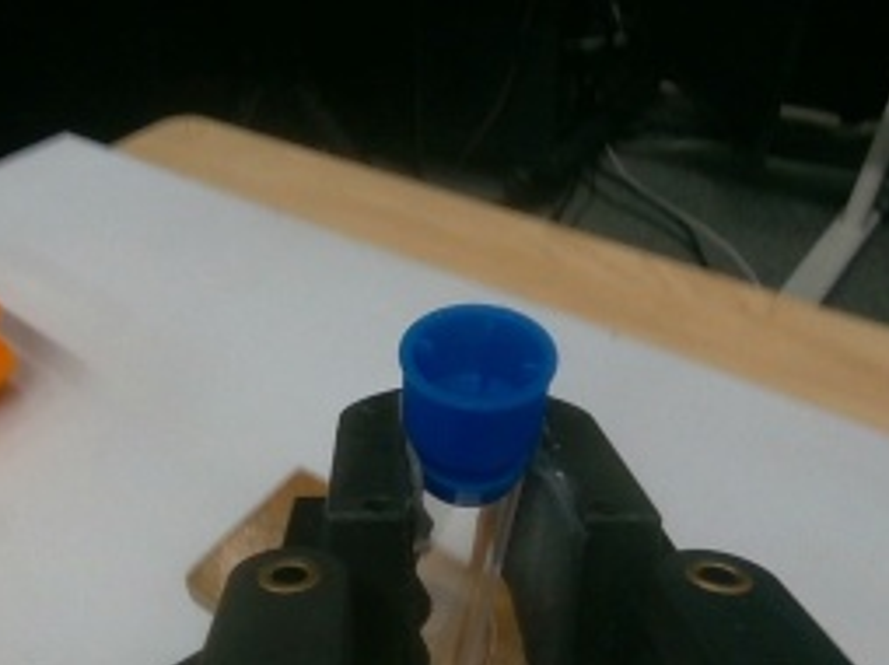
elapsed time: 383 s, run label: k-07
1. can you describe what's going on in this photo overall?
a dark two-fingered gripper is holding a blue, cup-shaped piece with something clear below it, over a table covered with a white sheet. there's a wooden piece on the sheet below and a bit of something orange at the left edge. behind the table it's dark, with some cables on the floor.
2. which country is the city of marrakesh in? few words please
morocco
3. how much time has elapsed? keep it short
383 s
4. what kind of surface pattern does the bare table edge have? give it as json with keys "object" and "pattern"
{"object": "table edge", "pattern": "light wood grain"}
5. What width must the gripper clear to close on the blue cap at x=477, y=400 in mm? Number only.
14
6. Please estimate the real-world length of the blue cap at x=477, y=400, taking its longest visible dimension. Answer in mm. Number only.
21
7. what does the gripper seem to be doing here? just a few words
holding a blue-topped clear tube
